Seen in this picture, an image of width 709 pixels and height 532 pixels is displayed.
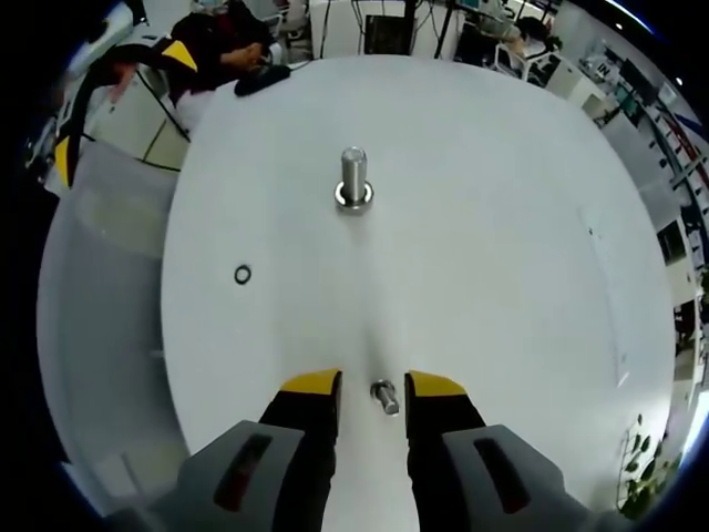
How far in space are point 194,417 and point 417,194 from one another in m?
0.324

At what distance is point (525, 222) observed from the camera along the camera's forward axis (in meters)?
0.227

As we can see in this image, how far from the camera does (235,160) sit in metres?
0.241

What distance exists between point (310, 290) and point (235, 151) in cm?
21.7

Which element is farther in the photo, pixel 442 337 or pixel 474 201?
pixel 474 201

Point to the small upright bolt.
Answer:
(383, 396)

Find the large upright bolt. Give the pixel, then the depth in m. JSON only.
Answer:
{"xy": [355, 178], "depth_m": 0.177}

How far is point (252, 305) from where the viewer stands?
0.191m

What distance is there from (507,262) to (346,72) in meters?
0.403

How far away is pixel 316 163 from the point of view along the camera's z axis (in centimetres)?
23.8

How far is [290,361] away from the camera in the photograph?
17.8 centimetres

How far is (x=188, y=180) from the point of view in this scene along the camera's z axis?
0.764 feet

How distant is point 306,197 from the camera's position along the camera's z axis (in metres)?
0.224

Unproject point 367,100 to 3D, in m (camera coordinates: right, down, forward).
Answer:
(0.007, -0.251, 0.280)

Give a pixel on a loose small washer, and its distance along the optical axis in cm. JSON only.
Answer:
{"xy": [240, 274], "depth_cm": 19.9}

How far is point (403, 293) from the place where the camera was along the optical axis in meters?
0.198

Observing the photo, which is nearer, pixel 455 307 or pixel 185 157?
pixel 455 307

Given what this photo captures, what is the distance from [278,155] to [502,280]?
28.1cm

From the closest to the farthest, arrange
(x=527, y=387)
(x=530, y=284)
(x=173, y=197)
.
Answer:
(x=527, y=387)
(x=530, y=284)
(x=173, y=197)

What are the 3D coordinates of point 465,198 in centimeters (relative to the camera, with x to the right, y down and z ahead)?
(11.2, -7.9, 23.1)
